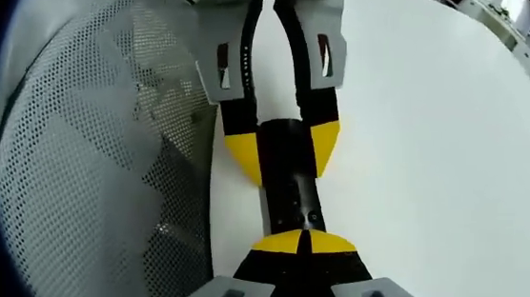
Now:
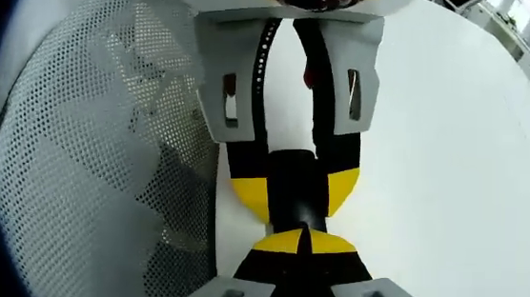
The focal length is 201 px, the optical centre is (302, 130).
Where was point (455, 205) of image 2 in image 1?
[449, 181]
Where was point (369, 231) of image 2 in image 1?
[361, 203]
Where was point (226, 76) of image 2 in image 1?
[220, 46]
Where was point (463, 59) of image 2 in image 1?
[453, 49]
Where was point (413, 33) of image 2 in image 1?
[402, 26]
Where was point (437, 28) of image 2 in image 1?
[426, 21]
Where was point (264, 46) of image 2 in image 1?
[250, 22]
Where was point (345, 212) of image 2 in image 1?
[334, 181]
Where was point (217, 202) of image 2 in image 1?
[213, 177]
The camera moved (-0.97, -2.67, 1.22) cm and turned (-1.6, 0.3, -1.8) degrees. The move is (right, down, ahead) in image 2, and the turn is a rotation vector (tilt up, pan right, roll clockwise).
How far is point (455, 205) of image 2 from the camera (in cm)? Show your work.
Same point in image 1: (449, 181)
Lens distortion: too large to triangulate
Depth ≈ 16.4 cm
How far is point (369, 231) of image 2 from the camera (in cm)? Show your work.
Same point in image 1: (361, 203)
Lens distortion: too large to triangulate
Depth ≈ 15.0 cm
